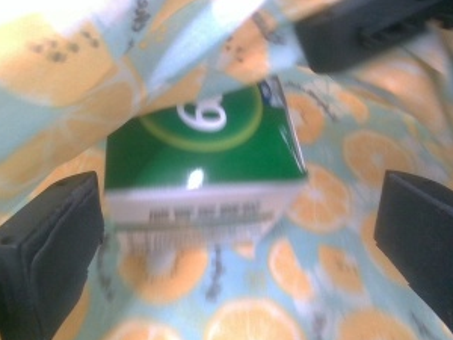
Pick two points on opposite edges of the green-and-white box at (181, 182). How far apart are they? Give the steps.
True size ≈ 7.6 cm
Endpoints: (108, 204), (298, 149)
Apparent size = √((298 − 108)² + (204 − 149)²) = 198 px
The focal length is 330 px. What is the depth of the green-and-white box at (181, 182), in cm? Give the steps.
Depth = focal length × true size / apparent size = 330 × 7.6 / 198 = 12.7 cm
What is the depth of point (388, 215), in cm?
8.7
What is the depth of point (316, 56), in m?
0.114
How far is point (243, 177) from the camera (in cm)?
12.2
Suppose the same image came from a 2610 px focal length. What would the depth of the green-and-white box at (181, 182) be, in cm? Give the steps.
Depth = focal length × true size / apparent size = 2610 × 7.6 / 198 = 100.2 cm
